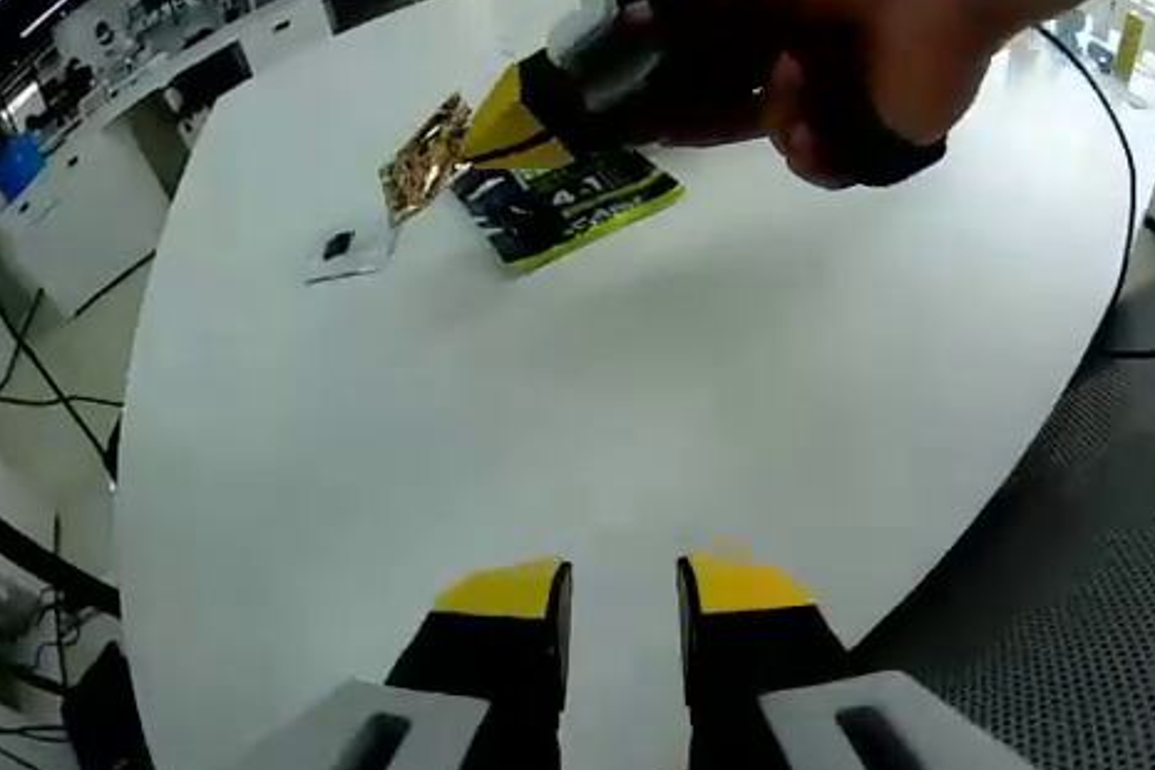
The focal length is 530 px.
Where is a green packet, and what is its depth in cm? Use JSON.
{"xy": [535, 219], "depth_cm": 30.5}
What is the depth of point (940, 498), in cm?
17.1
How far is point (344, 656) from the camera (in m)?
0.15
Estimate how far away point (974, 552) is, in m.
0.15
